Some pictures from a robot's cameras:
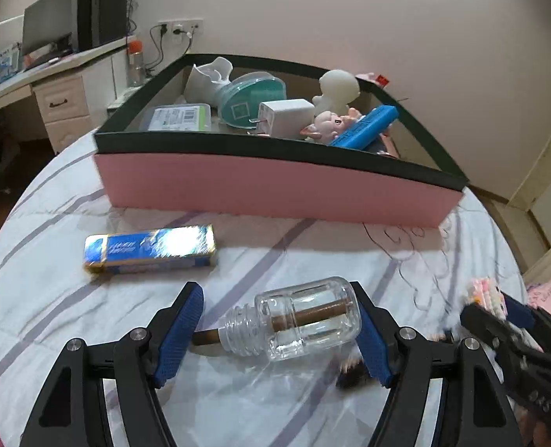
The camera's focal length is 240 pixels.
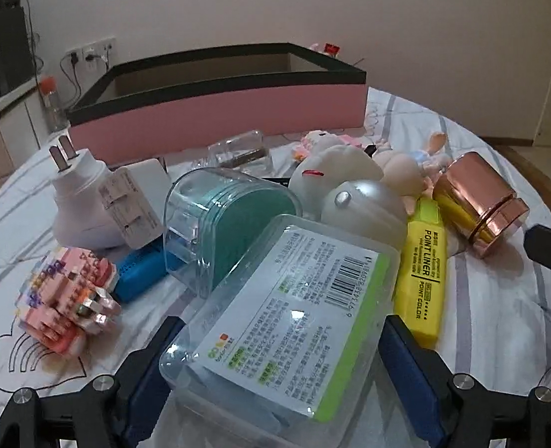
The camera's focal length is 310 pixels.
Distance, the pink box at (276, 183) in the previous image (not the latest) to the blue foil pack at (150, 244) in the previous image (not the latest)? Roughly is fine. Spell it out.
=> eighty millimetres
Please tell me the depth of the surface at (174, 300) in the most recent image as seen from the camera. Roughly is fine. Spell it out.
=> one hundred thirty-five millimetres
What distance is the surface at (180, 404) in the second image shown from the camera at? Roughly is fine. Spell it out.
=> ninety-seven millimetres
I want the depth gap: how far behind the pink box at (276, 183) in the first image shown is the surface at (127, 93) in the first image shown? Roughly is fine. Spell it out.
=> seven hundred twenty-two millimetres
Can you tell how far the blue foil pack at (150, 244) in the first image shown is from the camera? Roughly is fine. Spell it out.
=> one hundred fifteen millimetres
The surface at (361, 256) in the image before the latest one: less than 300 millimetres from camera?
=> yep
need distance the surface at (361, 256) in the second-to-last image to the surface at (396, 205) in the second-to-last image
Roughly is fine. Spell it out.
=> forty-eight millimetres
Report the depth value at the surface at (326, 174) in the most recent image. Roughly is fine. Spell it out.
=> one hundred fifty millimetres
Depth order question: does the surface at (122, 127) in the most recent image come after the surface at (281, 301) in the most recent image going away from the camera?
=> yep
